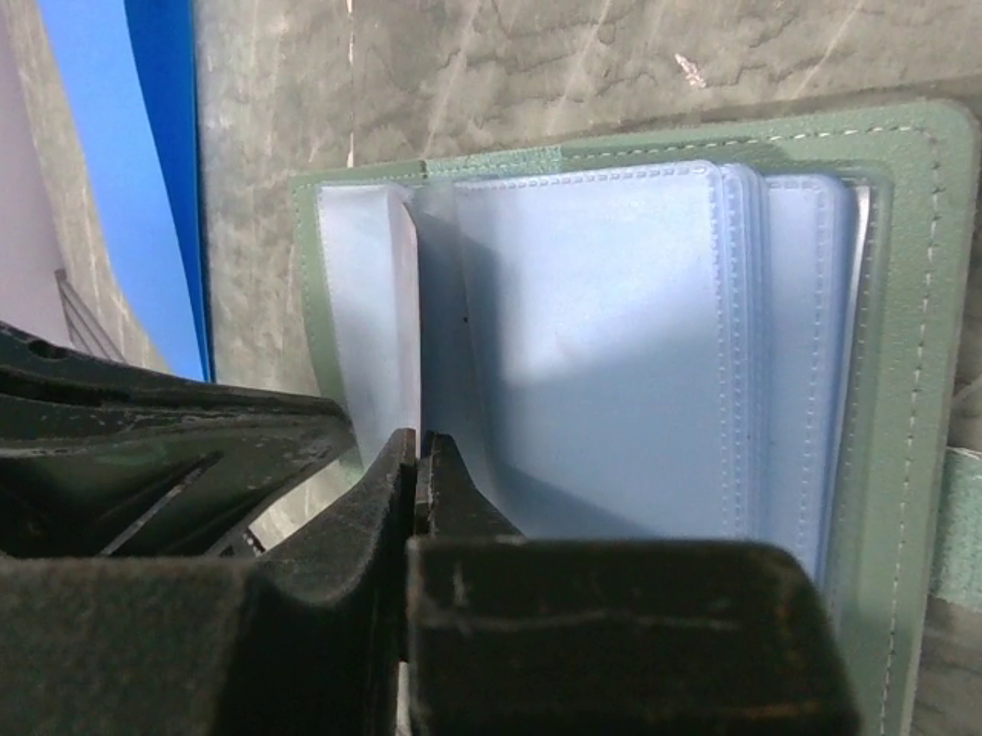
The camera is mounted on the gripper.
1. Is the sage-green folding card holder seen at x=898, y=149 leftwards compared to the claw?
Nope.
